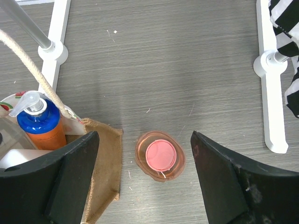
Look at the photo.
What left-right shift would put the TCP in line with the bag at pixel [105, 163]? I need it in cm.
Left: 6.0 centimetres
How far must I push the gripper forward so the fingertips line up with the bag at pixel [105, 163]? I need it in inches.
1.3 inches
